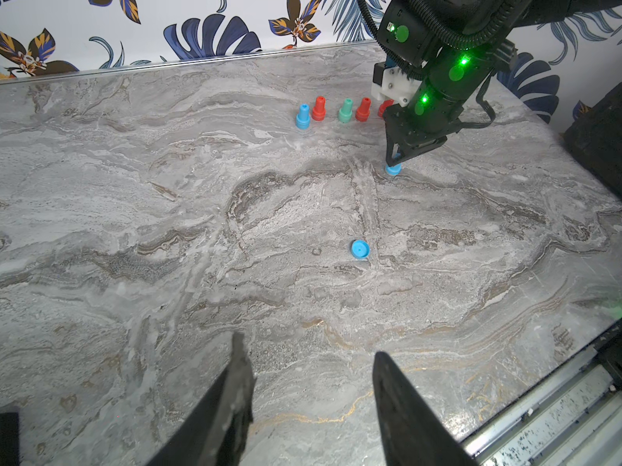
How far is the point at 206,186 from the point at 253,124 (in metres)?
0.151

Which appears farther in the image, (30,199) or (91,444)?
(30,199)

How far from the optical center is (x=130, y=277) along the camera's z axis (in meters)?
0.328

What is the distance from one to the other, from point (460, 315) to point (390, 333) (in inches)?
4.15

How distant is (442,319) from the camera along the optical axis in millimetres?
352

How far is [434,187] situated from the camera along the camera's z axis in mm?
457

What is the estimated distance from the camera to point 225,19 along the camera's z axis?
53.7 centimetres

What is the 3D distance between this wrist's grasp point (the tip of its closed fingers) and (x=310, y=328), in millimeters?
238

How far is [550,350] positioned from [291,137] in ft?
1.587

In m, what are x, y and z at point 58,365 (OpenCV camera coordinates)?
(-0.261, 0.128, 0.280)

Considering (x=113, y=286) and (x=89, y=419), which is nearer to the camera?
(x=89, y=419)

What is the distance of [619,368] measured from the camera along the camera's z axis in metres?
0.343

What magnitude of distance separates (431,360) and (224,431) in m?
0.321

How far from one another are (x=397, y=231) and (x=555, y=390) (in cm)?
26.1

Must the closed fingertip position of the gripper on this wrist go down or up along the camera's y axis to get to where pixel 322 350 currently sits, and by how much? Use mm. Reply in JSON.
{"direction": "down", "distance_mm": 84}

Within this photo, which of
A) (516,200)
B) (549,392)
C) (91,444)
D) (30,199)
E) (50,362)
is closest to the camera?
(91,444)

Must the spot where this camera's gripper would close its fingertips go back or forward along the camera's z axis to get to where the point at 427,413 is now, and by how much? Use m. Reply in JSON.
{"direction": "back", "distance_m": 0.032}

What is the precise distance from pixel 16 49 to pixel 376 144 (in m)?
0.661

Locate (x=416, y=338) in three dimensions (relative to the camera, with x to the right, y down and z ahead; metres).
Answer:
(0.133, 0.124, 0.337)

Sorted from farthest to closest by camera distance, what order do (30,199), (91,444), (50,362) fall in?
(30,199)
(50,362)
(91,444)

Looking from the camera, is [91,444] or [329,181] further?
[329,181]

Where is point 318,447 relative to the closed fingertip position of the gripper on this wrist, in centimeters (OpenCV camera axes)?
(0.8, 15.8, 17.9)

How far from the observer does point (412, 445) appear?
2.52 inches

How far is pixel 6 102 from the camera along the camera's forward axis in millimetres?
431

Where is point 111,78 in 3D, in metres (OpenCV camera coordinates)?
(-0.378, -0.276, 0.485)

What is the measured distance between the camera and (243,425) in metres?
0.093

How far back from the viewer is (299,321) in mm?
329
